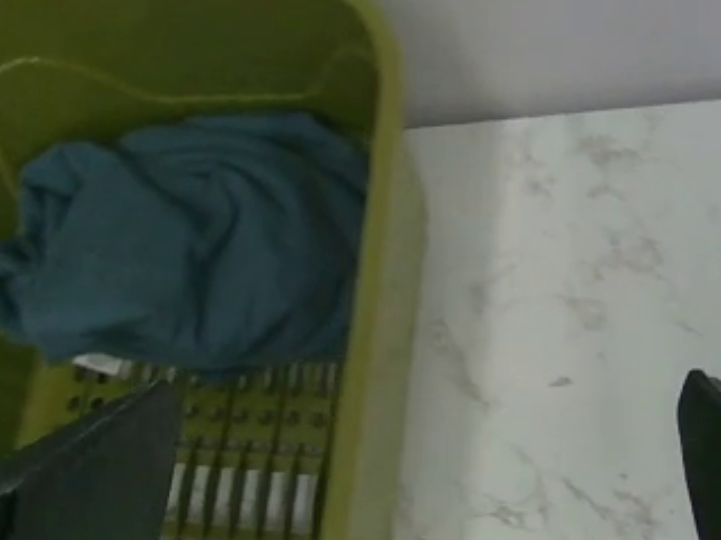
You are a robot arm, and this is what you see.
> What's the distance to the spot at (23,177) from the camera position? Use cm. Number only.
54.5
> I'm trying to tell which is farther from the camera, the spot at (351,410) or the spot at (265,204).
spot at (265,204)
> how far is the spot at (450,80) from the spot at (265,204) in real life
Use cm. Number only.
14.2
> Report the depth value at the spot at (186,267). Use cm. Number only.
46.6
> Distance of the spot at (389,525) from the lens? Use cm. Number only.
45.6
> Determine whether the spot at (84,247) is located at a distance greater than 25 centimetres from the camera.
yes
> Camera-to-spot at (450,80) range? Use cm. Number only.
53.9
